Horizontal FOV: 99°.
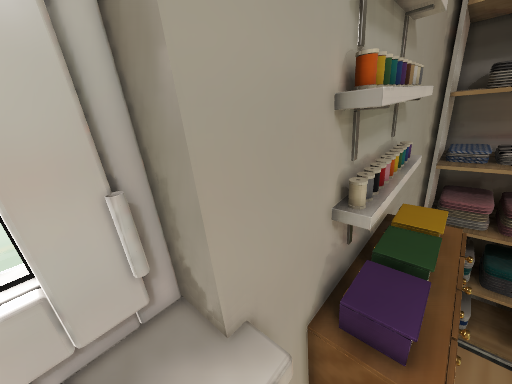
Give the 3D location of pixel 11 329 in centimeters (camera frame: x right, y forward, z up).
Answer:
(-16.5, 14.9, -9.3)

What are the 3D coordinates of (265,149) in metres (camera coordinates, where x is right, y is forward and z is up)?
(0.009, 0.213, 0.041)

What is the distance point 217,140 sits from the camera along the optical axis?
17.0 cm

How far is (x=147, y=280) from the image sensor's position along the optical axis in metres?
0.237

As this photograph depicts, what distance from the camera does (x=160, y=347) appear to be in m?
0.218

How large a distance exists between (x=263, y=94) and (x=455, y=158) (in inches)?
56.23

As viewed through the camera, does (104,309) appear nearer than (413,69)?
Yes

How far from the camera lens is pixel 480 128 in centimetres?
128.1

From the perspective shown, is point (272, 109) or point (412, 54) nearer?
point (272, 109)

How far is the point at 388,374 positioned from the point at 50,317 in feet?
1.228

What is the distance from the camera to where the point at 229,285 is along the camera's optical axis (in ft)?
0.683

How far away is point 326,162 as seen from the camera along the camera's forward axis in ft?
1.030

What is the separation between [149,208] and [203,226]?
3.31 inches

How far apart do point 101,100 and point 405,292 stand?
0.446 m

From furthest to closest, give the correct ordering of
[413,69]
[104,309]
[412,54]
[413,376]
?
[412,54] → [413,69] → [413,376] → [104,309]

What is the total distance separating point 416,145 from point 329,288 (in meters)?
0.766

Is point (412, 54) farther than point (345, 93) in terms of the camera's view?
Yes

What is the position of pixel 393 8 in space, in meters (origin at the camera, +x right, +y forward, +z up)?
(0.254, 0.407, 0.339)

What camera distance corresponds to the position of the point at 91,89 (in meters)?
0.175

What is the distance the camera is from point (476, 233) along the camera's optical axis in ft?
3.772

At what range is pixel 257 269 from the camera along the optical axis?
23.7cm

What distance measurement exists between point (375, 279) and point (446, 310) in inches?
4.89

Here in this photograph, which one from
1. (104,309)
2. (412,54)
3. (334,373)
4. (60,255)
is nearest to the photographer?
(60,255)
